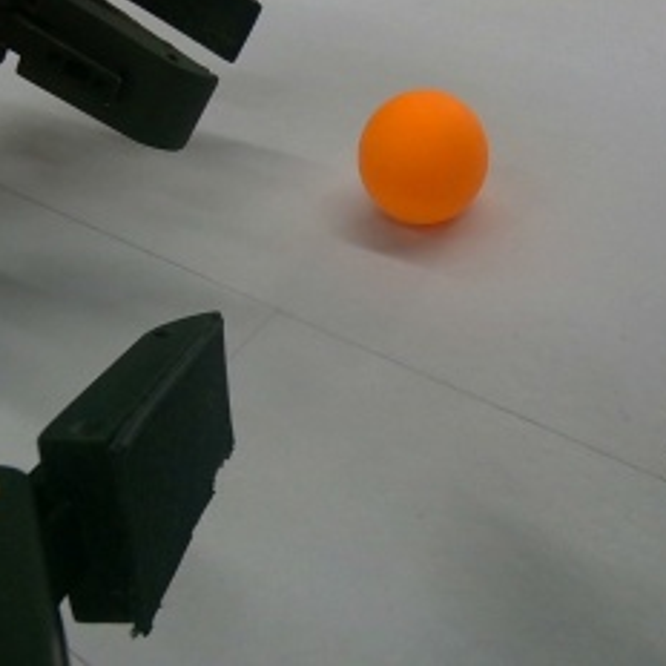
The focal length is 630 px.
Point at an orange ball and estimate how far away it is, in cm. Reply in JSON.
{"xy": [423, 144], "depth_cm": 17.5}
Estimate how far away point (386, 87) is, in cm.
26.9
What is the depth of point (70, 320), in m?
0.180
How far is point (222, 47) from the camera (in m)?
0.223
